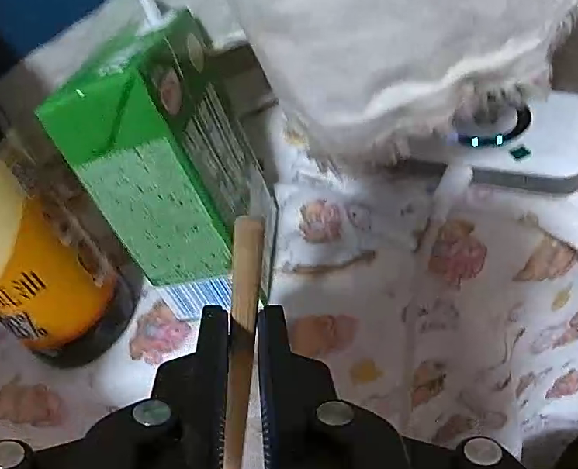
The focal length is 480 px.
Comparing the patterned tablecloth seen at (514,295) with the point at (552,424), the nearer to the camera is the patterned tablecloth seen at (514,295).
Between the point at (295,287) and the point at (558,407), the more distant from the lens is the point at (558,407).
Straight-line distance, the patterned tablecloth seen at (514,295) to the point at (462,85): 5.3 in.
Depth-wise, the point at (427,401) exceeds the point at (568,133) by 2.8 in.
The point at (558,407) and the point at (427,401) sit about 5.8 in from each other.
